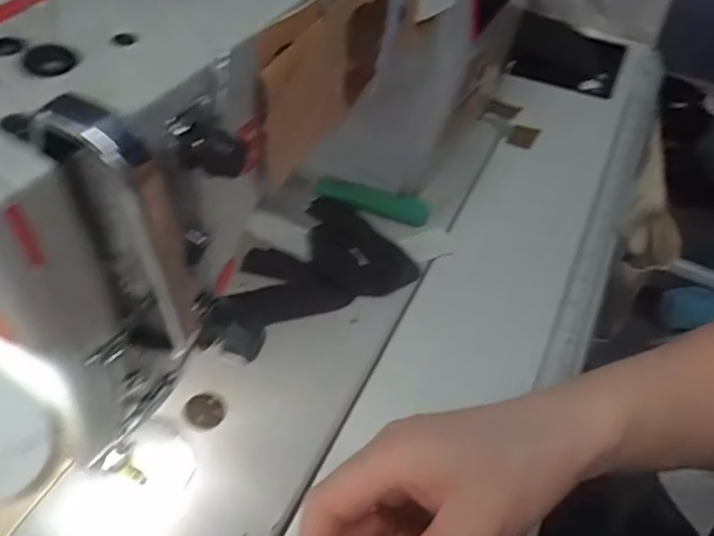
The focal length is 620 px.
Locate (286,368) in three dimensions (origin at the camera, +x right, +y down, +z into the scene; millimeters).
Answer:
(-43, 61, 376)

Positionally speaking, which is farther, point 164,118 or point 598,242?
point 598,242

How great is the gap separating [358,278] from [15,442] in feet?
0.924

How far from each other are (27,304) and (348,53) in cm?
16.7

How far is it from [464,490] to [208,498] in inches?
5.76

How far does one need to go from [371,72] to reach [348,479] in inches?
7.32

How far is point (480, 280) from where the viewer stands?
1.517 ft

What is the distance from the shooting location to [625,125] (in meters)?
0.596

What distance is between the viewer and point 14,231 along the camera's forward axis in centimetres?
15.6

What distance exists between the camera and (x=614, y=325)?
665mm

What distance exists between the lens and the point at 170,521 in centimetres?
31.2

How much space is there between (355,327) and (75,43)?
0.833 feet

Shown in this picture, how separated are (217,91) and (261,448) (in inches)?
8.19

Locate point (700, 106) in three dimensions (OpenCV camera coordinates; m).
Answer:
(0.558, -0.262, 1.033)

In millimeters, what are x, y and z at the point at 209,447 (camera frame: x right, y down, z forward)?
(-81, 99, 339)

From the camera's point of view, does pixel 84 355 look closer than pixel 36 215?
No

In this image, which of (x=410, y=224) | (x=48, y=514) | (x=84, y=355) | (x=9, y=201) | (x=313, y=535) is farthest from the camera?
(x=410, y=224)

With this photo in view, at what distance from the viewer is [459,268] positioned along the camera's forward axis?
0.455 metres

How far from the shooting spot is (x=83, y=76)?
0.183m

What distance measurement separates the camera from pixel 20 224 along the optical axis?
0.157m

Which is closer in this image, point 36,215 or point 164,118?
point 36,215

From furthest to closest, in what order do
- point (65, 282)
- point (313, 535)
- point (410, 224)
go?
point (410, 224), point (313, 535), point (65, 282)

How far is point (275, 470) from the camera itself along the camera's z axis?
334 mm
